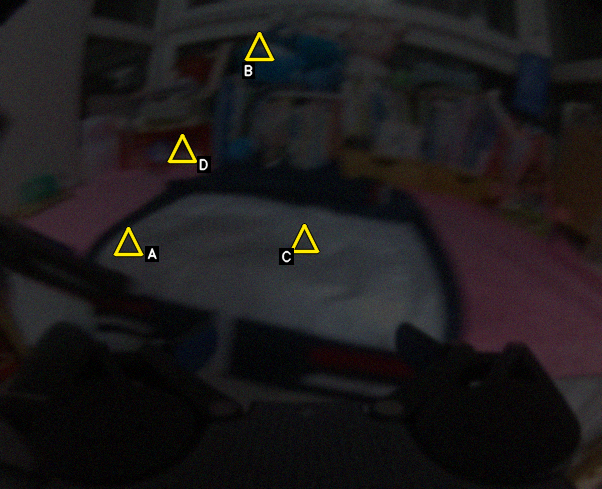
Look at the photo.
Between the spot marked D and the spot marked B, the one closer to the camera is the spot marked B.
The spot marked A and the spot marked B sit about 26 inches from each other.
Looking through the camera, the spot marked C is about 12 inches away.
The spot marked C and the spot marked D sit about 26 inches from each other.
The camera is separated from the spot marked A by 11 inches.
